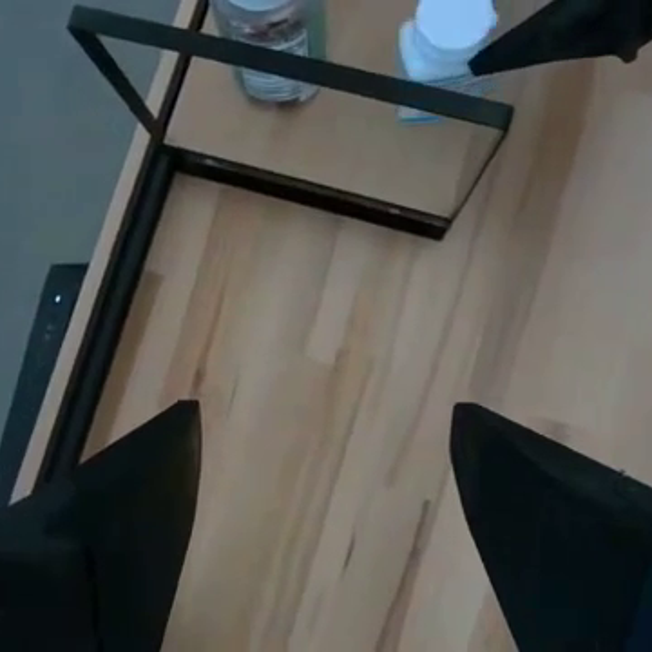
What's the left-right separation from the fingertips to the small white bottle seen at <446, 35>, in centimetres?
The TCP must translate sideways to align with the small white bottle seen at <446, 35>, by 7.1 cm right.
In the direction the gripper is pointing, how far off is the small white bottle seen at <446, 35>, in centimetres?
The gripper's remaining advance to be level with the small white bottle seen at <446, 35> is 23.0 cm.
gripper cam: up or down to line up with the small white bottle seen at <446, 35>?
Per the wrist feed, pointing the jaws at the small white bottle seen at <446, 35> needs a move up.
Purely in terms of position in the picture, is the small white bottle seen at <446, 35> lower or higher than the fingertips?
In the picture, the small white bottle seen at <446, 35> appears higher than the fingertips.
